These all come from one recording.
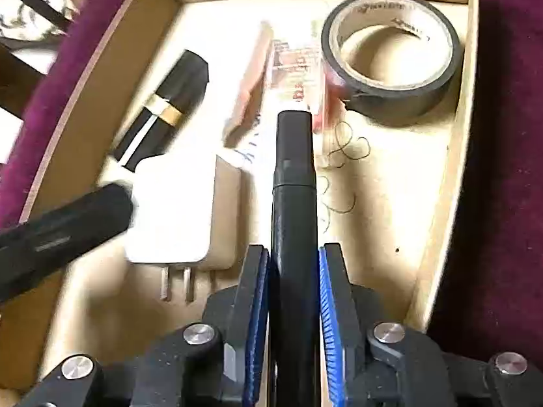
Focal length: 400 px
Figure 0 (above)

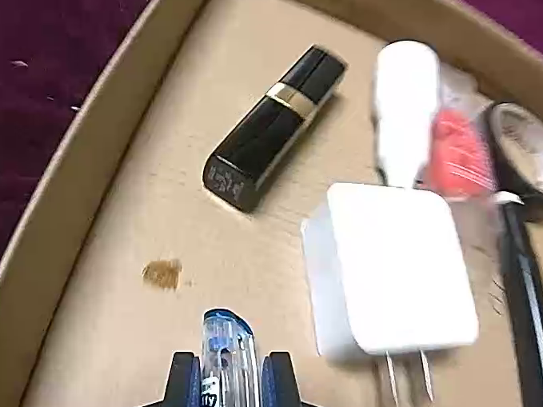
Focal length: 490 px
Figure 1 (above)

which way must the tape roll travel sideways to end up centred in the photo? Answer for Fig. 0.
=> left
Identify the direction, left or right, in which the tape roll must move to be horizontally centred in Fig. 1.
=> left
